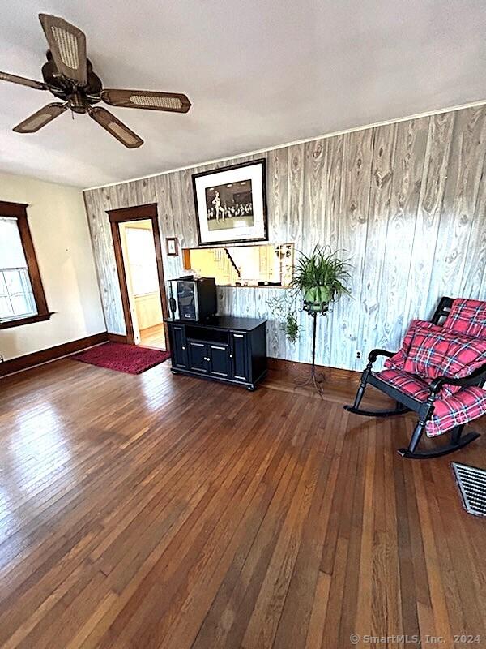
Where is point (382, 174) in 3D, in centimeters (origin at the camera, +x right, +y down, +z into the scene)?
(136, -146, 267)

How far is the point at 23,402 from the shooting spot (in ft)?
10.2

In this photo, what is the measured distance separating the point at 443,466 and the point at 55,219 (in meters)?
5.62

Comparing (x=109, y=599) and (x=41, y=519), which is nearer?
(x=109, y=599)

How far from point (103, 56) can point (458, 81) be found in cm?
238

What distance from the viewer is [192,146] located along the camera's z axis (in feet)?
9.70

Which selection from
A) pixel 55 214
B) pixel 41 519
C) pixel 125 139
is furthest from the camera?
pixel 55 214

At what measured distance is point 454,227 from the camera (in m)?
2.50

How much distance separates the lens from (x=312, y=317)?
329 cm

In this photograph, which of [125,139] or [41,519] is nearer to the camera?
[41,519]

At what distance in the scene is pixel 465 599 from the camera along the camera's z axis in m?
1.24

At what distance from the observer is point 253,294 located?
11.8 feet

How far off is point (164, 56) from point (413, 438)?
302 centimetres

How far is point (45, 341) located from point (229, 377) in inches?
122

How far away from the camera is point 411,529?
1.56m

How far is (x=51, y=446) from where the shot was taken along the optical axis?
237cm

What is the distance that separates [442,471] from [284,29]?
2.89 meters

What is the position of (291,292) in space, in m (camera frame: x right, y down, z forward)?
(0.59, -0.39, 3.36)

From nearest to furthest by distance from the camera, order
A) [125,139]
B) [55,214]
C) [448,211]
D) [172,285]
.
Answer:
[125,139] → [448,211] → [172,285] → [55,214]

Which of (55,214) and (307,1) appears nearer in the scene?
(307,1)

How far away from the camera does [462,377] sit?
2080 mm

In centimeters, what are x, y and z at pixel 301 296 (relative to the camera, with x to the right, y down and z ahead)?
(71, -34, 332)

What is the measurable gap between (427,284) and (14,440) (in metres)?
4.14
